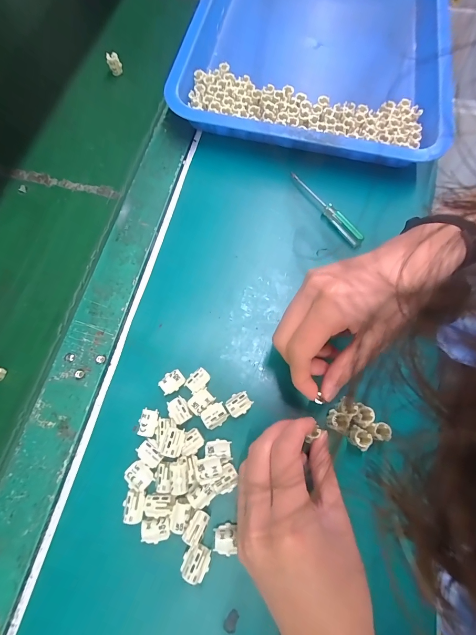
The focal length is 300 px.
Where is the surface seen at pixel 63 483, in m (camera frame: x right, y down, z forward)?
(-0.146, 0.140, 0.253)

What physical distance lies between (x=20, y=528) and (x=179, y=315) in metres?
0.214

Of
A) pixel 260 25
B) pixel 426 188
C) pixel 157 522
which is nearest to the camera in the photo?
pixel 157 522

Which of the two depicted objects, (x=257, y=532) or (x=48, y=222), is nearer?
(x=257, y=532)

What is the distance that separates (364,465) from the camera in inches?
9.96

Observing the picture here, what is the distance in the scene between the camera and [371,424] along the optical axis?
259 mm

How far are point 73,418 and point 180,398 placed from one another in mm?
97

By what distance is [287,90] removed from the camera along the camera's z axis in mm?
372

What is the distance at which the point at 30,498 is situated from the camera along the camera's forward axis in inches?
9.68

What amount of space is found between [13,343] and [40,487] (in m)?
0.166

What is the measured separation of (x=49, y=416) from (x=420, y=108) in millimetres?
536

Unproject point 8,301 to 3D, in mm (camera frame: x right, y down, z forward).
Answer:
(-266, -18, 349)

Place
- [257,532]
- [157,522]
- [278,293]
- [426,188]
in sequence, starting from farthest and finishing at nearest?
[426,188], [278,293], [157,522], [257,532]

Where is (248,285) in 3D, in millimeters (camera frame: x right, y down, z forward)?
(11, -34, 321)

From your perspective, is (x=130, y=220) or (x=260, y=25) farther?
(x=260, y=25)

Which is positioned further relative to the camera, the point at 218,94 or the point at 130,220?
the point at 218,94

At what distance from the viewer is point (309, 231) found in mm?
346

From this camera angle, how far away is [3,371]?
27.9cm

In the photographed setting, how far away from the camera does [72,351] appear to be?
0.289 meters

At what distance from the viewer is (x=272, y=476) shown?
8.03 inches

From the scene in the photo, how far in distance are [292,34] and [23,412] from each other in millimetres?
743

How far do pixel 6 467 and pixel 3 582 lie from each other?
0.080 m

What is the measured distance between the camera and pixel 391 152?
13.14 inches
